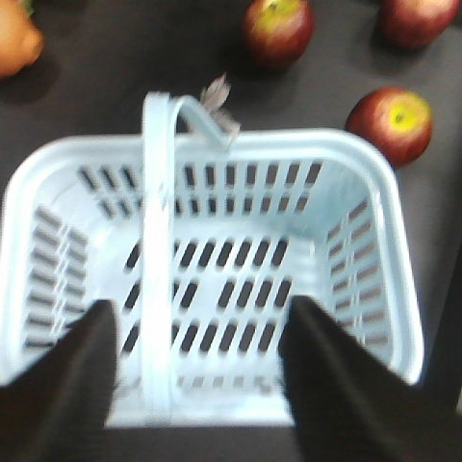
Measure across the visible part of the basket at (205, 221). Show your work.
Real size ~ 18.9 cm
Opposite edges: (205, 110), (205, 424)
Apparent size = 424 - 110 = 314 px
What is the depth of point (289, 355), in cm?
11.2
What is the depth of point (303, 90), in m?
0.54
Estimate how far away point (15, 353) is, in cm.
31.1
